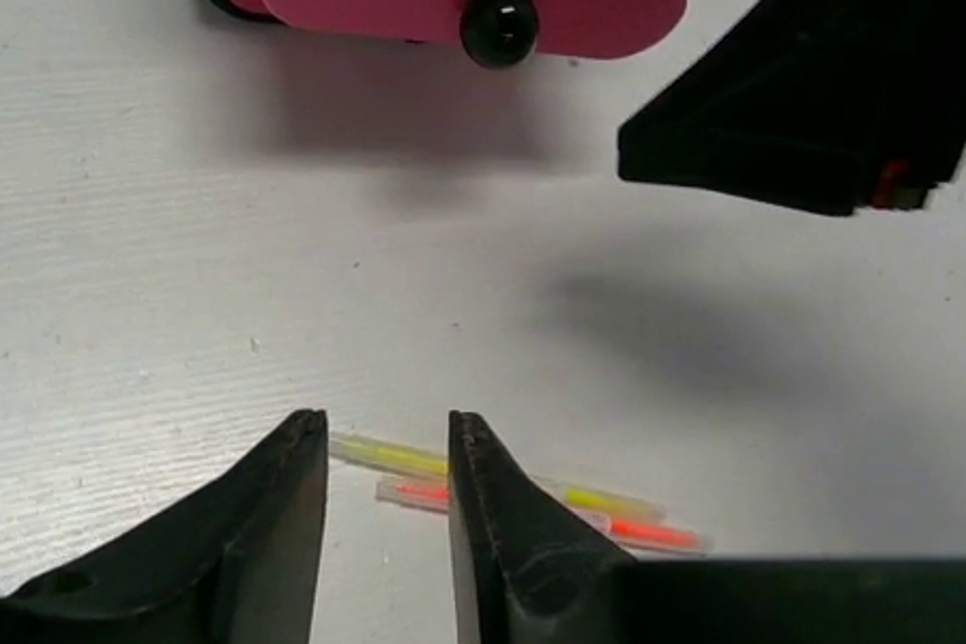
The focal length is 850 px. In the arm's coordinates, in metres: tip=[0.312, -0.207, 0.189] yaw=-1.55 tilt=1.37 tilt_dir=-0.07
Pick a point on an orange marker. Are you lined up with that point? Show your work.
Orange marker: pixel (404, 492)
Where the gripper would land if it went straight down: (213, 592)
Offset right in the picture ≈ 0.070 m
Offset up in the picture ≈ 0.044 m
Picture right, in the arm's axes = (cos(yaw), sin(yaw)) = (cos(-1.55), sin(-1.55)) = (0.021, -1.000)
Picture up, in the arm's axes = (-sin(yaw), cos(yaw)) = (1.000, 0.021)
Move = offset right × picture right + offset up × picture up = 0.070 × (0.021, -1.000) + 0.044 × (1.000, 0.021) = (0.045, -0.069) m
Target = tip + move = (0.312, -0.207) + (0.045, -0.069) = (0.357, -0.276) m
Distance to move = √(0.045² + (-0.069)²) = 0.082 m
Lined up (within 0.02 m)? 0.082 ≥ 0.02, so no
